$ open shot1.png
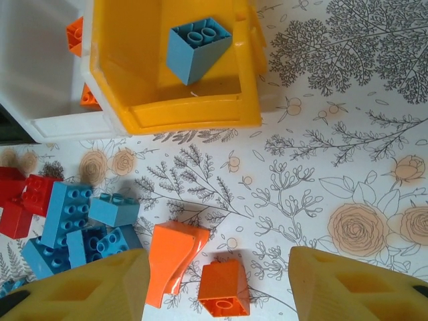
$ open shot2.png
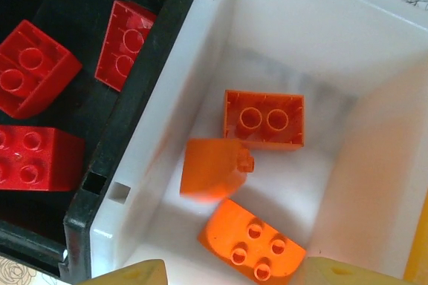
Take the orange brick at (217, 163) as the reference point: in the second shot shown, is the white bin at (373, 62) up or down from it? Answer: Up.
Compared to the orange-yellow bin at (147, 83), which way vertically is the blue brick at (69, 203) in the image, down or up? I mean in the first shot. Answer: Down.
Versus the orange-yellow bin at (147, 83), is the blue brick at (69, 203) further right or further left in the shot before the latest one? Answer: Left.
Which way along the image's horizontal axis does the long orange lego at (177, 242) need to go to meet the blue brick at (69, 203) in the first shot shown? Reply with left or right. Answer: Left.
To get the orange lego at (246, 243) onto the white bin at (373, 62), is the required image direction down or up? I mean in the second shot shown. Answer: Up.
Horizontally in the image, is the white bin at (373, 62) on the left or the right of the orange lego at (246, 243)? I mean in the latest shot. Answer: Right.
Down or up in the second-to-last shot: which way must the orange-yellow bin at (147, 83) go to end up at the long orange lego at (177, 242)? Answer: Down.
